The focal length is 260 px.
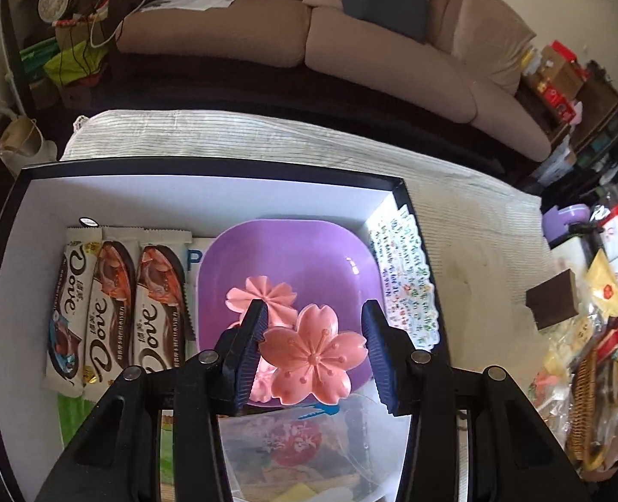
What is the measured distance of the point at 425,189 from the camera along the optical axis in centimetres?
33.1

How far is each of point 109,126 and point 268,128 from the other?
0.22 meters

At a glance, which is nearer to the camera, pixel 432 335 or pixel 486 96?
pixel 432 335

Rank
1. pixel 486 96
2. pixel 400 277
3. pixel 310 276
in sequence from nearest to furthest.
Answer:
pixel 400 277 → pixel 310 276 → pixel 486 96

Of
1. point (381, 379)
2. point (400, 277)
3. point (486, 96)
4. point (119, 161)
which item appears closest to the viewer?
point (381, 379)

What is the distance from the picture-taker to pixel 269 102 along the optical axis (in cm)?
75.2

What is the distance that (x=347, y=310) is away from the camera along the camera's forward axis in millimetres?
191

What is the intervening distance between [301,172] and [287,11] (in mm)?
858

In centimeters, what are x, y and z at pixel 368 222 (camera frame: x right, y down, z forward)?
(4.7, -2.2, 20.5)

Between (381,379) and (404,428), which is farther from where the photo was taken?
(404,428)

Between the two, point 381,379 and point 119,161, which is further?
point 119,161

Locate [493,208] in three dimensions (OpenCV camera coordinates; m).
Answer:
(0.315, -0.068, 0.368)

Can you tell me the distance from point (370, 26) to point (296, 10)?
268 mm

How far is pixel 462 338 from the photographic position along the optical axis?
216 mm

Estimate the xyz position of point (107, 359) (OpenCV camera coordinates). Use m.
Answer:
(-0.141, 0.078, 0.134)

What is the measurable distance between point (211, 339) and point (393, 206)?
14.6 centimetres

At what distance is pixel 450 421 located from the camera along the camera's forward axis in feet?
0.16

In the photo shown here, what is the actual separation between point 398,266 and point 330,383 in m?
0.09

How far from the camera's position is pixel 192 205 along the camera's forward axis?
0.549ft

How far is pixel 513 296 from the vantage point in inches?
12.16

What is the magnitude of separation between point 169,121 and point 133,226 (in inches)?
6.49

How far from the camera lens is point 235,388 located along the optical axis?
0.221 ft

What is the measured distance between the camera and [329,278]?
196mm
